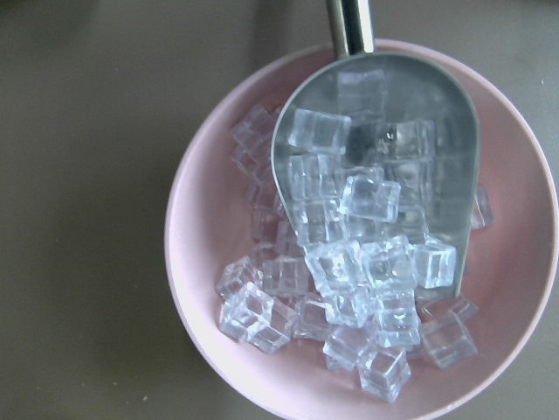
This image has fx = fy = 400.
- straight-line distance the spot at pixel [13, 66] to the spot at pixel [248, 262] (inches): 8.6
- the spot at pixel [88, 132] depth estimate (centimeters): 28.9
